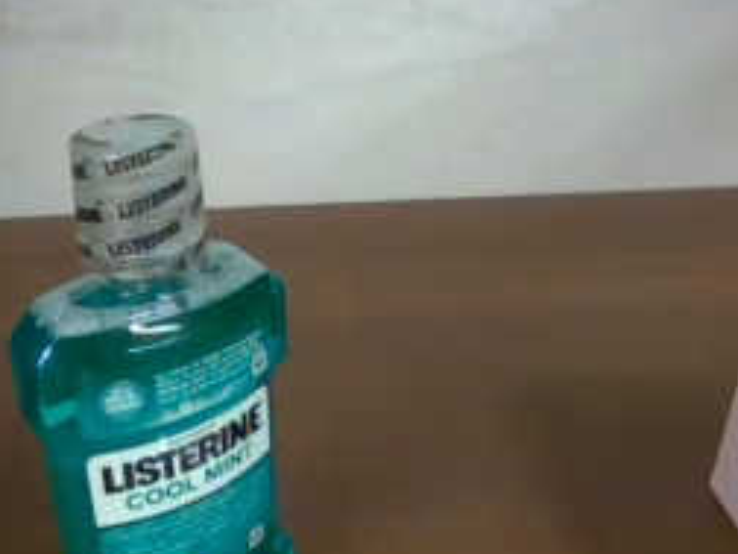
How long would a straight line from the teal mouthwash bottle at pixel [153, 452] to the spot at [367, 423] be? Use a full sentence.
Measured point to point, the teal mouthwash bottle at pixel [153, 452] and the spot at [367, 423] are 18.2 cm apart.
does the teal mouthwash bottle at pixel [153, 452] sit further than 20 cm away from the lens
Yes.
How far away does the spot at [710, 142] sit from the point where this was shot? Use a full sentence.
Along the camera's viewing axis, the spot at [710, 142] is 64.5 cm out.
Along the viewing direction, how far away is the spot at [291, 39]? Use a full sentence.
Measured from the camera, the spot at [291, 39] is 57.9 cm away.
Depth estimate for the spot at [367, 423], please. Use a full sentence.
From where the picture was taken, the spot at [367, 423] is about 41.6 cm away.
